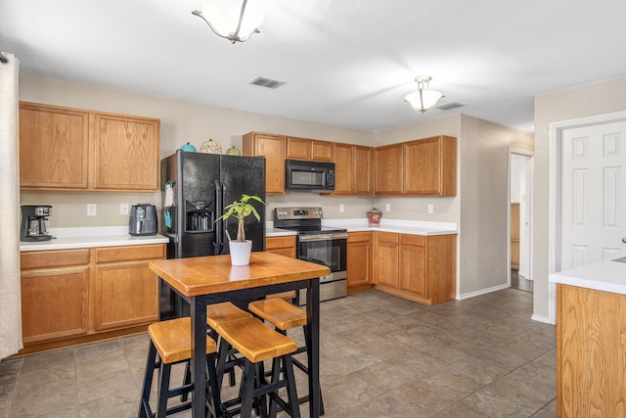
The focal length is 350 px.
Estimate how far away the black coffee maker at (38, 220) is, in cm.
304.9
